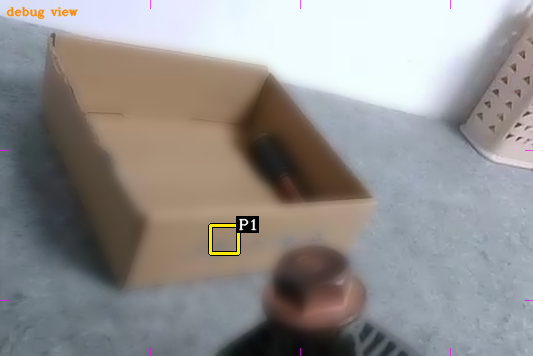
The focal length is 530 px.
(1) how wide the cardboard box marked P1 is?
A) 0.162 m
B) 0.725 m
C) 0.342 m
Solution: A
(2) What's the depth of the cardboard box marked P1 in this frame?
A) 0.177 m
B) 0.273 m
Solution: B
